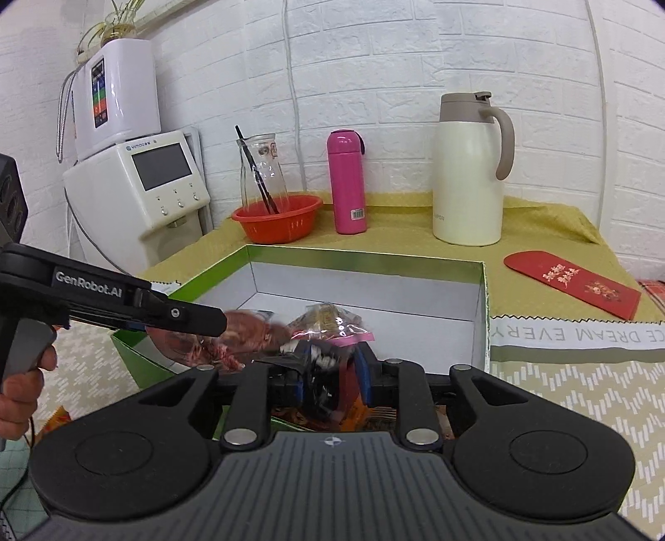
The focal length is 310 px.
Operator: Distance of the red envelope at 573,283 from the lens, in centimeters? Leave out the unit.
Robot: 32.7
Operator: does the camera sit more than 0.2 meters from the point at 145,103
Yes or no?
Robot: yes
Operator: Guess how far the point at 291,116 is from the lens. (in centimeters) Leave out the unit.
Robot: 62.0
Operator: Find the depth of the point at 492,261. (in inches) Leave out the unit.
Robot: 16.9
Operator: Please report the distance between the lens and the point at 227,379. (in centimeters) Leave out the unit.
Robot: 8.5
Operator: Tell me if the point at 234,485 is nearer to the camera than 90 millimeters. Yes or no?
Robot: yes
